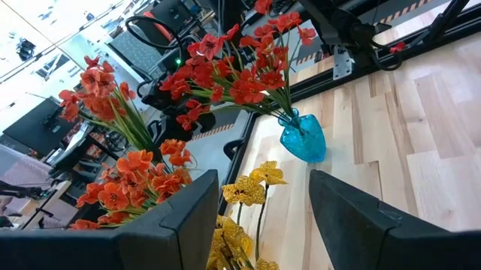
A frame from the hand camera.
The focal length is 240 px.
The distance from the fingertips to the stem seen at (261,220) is 17.4 in.
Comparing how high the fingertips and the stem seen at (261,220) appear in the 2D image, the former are higher.
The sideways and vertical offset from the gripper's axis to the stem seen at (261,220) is 1.1 in right and 11.4 in down.
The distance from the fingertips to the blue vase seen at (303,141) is 15.8 in.
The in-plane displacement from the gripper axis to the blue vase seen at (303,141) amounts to 4.4 in right and 4.8 in down.
